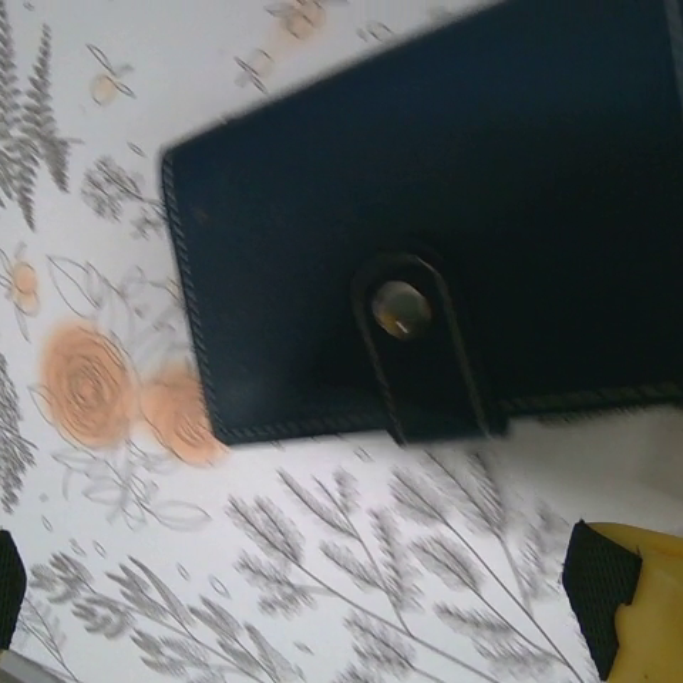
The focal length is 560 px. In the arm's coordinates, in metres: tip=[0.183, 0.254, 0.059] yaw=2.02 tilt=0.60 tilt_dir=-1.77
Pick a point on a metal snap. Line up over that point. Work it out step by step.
Metal snap: pixel (403, 313)
Where the gripper would land: (386, 471)
Offset right in the image ≈ 0.011 m
Offset up in the image ≈ 0.039 m
Image right, in the arm's axes = (cos(yaw), sin(yaw)) = (cos(2.02), sin(2.02)) = (-0.434, 0.901)
Image up, in the arm's axes = (-sin(yaw), cos(yaw)) = (-0.901, -0.434)
Move = offset right × image right + offset up × image up = 0.011 × (-0.434, 0.901) + 0.039 × (-0.901, -0.434) = (-0.040, -0.007) m
Goal = tip + move = (0.183, 0.254) + (-0.040, -0.007) = (0.143, 0.247) m
Length of the move = √((-0.040)² + (-0.007)²) = 0.041 m
Lined up already (within 0.02 m)? 0.041 ≥ 0.02, so no
